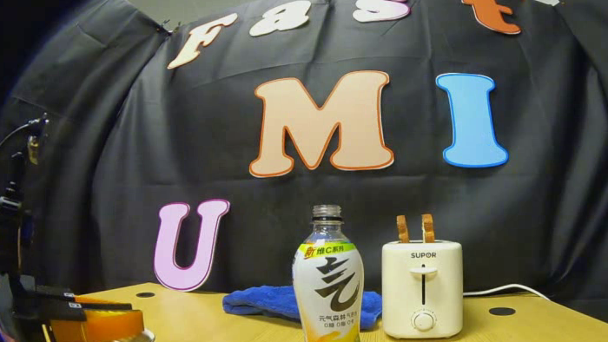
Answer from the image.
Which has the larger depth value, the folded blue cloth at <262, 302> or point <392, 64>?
Point <392, 64>.

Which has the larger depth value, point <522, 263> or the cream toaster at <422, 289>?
Point <522, 263>.

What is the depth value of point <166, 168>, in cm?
97.1 cm.

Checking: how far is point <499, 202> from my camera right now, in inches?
22.1 in.

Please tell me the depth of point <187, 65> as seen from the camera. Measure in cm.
107.2 cm.

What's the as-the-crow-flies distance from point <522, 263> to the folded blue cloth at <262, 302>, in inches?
25.2 in.

